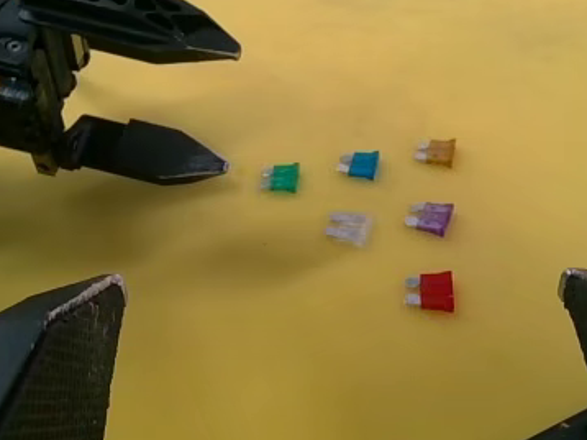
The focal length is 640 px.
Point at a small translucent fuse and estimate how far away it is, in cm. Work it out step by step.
Pixel: (430, 289)
Opposite edges: (410, 292), (453, 292)
Size in the image = 453 - 410 = 43 px
Real size ≈ 1.7 cm
Distance from the camera = focal length · real size / size in the image = 640 · 1.7 / 43 = 25.3 cm
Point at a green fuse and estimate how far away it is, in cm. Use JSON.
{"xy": [281, 176], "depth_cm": 31.0}
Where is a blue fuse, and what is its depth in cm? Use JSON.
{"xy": [358, 166], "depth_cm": 31.5}
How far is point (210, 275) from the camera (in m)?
0.266
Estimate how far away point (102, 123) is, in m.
0.297
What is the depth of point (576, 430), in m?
0.181
